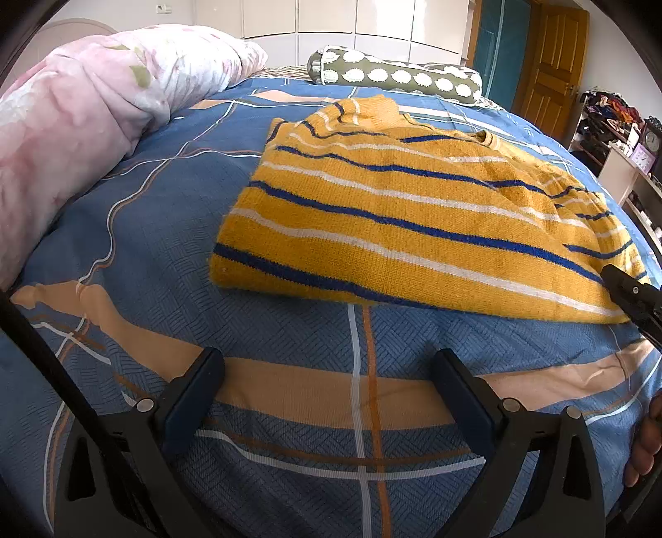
**Order the green bolster pillow and the spot at (481, 416) by distance to the camera: which is closest? Write "not visible" for anything that's not in the picture.**
the spot at (481, 416)

**For the log: distance between the spot at (366, 118) and the spot at (422, 182)? Roughly is fine.**
12cm

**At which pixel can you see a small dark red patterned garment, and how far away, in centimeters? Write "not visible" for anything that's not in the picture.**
not visible

**Point to a yellow sweater. Write "not visible" for anything that's not in the picture.**
(414, 224)

**Give the pixel coordinates of the bed cover. Write "not visible" for anything that's not in the picture.**
(290, 435)

**Which is nearer in depth, the spot at (361, 371) or the spot at (376, 66)?**
the spot at (361, 371)

